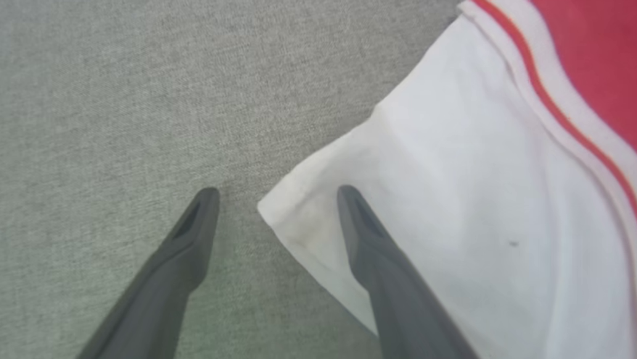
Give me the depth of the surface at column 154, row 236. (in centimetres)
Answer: About 11.3 centimetres
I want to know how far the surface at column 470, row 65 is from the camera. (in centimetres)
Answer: About 12.2 centimetres
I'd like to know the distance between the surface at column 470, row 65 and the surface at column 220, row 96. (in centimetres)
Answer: About 10.2 centimetres
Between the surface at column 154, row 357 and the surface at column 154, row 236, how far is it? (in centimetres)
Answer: About 6.4 centimetres
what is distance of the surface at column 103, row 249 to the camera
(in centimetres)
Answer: About 11.2 centimetres
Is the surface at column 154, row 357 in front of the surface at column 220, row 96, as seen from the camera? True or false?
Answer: True
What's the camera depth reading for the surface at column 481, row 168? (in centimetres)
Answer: About 11.1 centimetres
